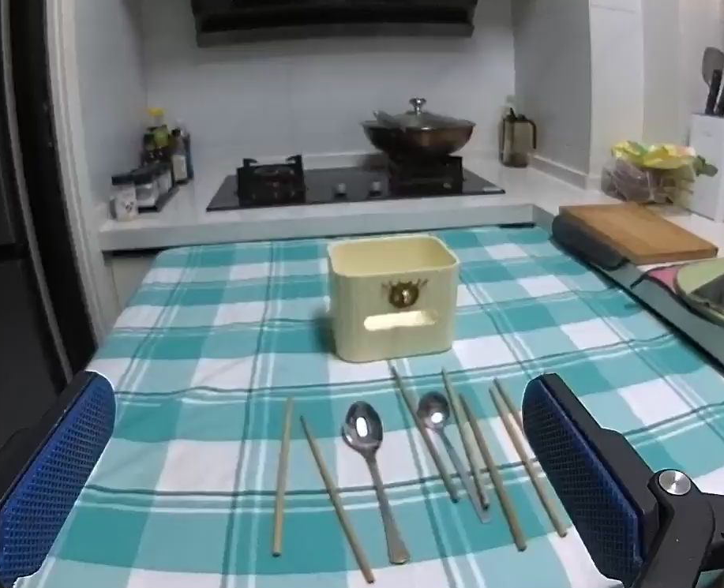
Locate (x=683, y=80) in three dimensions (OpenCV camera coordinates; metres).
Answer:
(0.843, -0.509, 0.961)

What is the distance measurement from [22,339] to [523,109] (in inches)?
66.47

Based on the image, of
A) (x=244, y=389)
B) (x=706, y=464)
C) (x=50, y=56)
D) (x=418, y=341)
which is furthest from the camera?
(x=50, y=56)

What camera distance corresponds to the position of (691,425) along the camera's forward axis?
46.1 cm

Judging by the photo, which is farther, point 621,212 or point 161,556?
point 621,212

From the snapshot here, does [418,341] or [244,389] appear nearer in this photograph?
[244,389]

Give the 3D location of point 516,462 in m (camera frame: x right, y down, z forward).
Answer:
(0.158, 0.172, 0.458)

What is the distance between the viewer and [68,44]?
78.0 cm

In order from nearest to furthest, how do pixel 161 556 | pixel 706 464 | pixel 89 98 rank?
pixel 161 556 < pixel 706 464 < pixel 89 98

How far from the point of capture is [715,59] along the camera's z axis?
2.992 ft

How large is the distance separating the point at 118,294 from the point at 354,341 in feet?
2.42

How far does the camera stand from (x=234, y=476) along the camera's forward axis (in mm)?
448

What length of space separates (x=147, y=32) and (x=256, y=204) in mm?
779

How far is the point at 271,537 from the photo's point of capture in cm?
37.9

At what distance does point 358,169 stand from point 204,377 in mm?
1062

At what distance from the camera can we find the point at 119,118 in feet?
3.72

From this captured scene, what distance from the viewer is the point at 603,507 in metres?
0.08

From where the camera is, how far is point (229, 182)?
54.35 inches

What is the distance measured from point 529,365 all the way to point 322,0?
1.18 metres

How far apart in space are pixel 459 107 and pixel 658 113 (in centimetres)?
69.8

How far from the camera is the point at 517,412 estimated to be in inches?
20.72

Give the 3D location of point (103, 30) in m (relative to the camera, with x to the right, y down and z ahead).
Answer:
(-0.652, -0.660, 0.975)

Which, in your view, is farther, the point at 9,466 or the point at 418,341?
the point at 418,341
